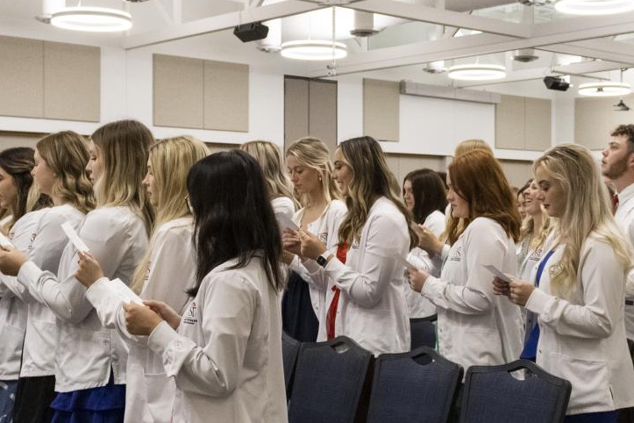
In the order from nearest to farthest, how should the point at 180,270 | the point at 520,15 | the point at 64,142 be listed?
the point at 180,270 → the point at 64,142 → the point at 520,15

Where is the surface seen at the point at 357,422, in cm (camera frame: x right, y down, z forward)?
(16, 80, 389)

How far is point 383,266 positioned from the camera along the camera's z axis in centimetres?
394

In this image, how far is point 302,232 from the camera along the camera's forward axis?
4098mm

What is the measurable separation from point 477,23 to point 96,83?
4557 mm

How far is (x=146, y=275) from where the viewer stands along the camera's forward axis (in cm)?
299

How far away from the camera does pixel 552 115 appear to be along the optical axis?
1669 cm

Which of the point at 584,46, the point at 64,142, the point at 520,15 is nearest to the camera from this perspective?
the point at 64,142

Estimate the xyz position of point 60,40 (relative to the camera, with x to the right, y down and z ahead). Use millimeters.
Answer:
(-2880, -1936, 11920)

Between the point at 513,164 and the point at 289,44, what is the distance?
6985mm

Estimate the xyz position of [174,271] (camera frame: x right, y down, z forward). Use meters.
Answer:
(-0.39, 0.16, 2.86)

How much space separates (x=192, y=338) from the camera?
2.44 meters

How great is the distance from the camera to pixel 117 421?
320 cm

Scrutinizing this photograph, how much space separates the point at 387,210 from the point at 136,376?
1.36 m

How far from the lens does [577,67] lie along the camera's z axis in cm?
1304

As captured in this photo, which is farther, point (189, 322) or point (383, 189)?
point (383, 189)

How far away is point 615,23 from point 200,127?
5320mm

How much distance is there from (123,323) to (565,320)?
1375 millimetres

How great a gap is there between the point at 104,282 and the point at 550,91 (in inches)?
585

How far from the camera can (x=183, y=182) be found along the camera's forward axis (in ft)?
9.79

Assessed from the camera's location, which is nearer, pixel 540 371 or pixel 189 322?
pixel 189 322

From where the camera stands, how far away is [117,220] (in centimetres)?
320
